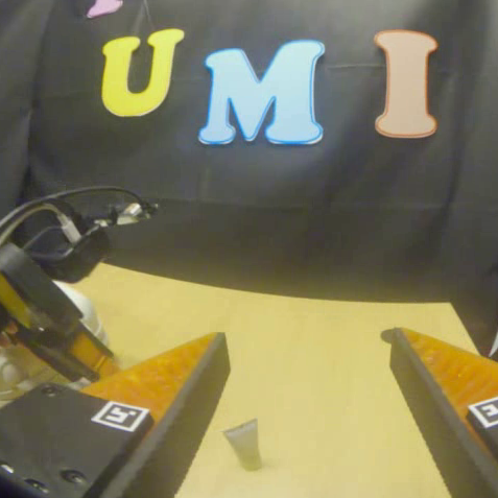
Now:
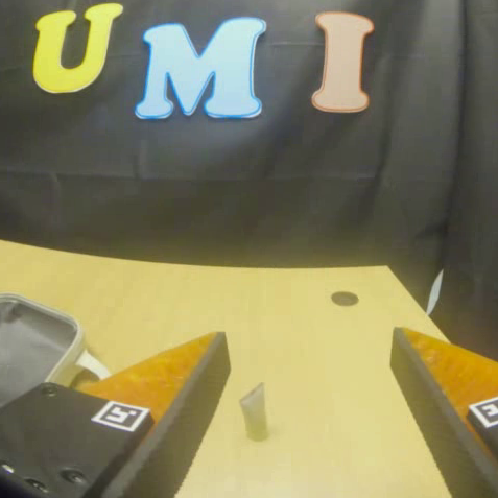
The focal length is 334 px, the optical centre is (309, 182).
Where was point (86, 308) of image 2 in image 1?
[124, 324]
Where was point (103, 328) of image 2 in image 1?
[139, 344]
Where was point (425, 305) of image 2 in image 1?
[487, 346]
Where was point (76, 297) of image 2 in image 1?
[118, 312]
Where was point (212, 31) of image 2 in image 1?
[271, 55]
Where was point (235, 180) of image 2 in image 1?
[297, 207]
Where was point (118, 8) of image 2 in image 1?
[180, 34]
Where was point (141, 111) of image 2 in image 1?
[204, 136]
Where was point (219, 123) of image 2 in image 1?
[280, 149]
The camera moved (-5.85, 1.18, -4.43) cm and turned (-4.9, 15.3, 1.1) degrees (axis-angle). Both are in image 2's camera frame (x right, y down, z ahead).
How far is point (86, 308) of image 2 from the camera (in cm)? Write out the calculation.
Match in image 1: (124, 324)
Lens distortion: too large to triangulate
Depth ≈ 47.8 cm
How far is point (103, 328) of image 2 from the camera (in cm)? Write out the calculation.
Match in image 1: (139, 344)
Lens distortion: too large to triangulate
Depth ≈ 43.8 cm
